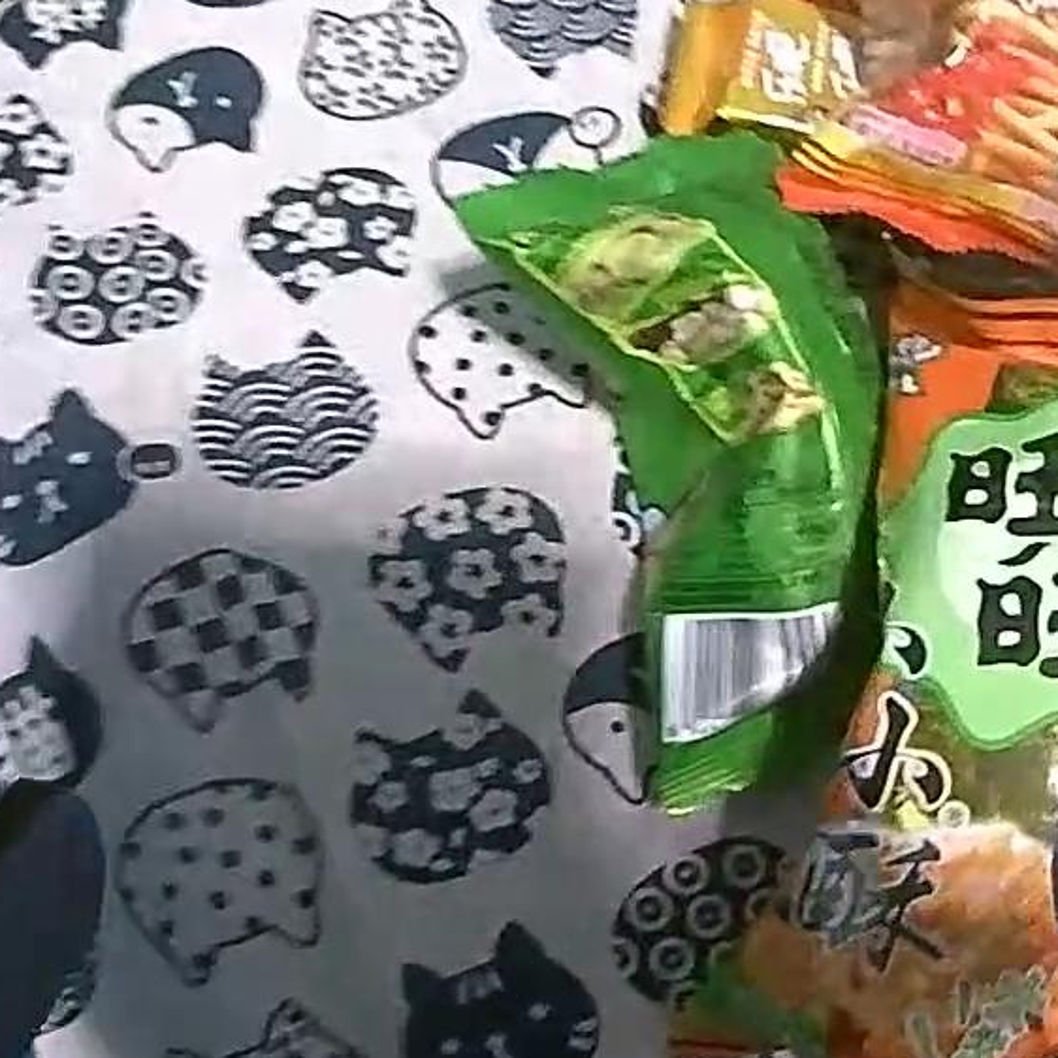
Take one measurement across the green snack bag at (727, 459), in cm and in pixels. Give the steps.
Real size ≈ 10.9 cm
Opposite edges: (626, 159), (803, 683)
Size in pixels = √((803 - 626)² + (683 - 159)²) = 553 px
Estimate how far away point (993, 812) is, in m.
0.166
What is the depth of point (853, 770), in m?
0.176
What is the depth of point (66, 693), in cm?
21.3
